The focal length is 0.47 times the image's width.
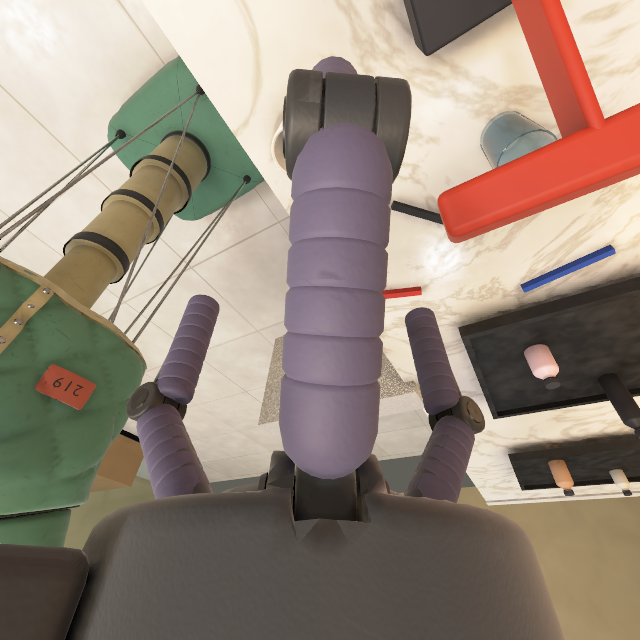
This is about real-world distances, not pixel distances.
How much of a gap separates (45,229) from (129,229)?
4.382ft

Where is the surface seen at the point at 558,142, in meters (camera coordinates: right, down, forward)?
(0.169, -0.126, 0.228)

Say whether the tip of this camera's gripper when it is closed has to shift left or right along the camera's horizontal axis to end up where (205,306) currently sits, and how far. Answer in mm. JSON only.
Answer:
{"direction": "left", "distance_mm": 49}

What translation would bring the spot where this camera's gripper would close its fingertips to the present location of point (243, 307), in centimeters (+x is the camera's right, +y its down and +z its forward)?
(-47.6, -5.4, 186.8)

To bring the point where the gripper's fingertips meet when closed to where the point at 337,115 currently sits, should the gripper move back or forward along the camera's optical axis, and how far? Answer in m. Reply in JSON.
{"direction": "back", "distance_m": 0.089}

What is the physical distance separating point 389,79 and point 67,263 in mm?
806

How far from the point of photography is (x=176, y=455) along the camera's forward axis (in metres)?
0.094

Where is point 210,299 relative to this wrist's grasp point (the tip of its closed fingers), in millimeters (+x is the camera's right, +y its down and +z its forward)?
(-48, 15, 13)

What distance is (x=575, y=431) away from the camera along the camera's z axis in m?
1.164

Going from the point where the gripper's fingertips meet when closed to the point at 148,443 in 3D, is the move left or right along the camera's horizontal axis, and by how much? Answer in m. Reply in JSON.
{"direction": "left", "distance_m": 0.052}

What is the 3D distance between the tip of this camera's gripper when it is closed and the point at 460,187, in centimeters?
18.7

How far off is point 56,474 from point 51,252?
1.839 meters

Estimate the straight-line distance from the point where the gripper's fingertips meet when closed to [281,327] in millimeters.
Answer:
2003

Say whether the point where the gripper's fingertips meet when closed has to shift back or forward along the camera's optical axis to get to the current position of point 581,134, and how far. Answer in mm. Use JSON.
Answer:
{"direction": "forward", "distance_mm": 93}

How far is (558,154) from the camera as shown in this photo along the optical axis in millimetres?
227

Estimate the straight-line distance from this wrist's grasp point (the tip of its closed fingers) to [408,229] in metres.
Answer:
0.531

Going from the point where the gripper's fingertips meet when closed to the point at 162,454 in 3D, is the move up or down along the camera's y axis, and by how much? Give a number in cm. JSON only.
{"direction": "down", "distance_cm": 6.4}

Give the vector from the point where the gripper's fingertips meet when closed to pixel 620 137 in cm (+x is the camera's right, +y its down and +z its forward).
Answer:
(20.1, -9.7, 8.4)

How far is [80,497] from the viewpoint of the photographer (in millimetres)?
476

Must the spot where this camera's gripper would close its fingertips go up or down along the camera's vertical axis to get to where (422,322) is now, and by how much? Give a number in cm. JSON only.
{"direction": "down", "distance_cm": 2.5}
